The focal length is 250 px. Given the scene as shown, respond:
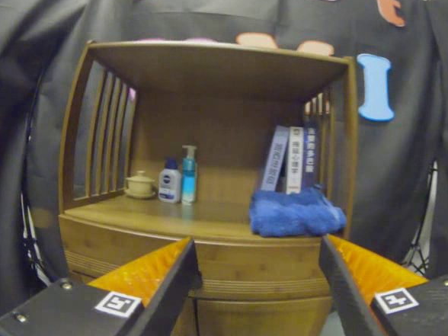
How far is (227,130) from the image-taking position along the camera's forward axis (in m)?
0.817

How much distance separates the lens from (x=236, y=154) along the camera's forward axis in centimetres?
81.9

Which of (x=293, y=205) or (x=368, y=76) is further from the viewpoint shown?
(x=368, y=76)

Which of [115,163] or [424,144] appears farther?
[424,144]

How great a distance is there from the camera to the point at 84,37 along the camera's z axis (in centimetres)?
74.4

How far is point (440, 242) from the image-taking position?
91.4 cm

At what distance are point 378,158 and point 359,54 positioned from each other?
52.1 cm

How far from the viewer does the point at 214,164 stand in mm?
825

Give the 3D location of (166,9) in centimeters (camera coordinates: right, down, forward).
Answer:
(-25.5, -68.7, 76.4)

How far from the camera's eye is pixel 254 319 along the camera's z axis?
1.436 feet

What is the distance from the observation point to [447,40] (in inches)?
29.44

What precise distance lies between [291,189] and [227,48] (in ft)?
1.415

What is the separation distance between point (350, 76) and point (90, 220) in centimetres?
63.5

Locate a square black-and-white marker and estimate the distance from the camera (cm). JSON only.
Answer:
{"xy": [117, 304], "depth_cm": 7.3}

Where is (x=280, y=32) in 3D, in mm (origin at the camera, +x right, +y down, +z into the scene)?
(194, -583, 791)

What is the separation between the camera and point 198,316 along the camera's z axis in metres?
0.439

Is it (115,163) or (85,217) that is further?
(115,163)

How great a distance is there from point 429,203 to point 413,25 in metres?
1.159
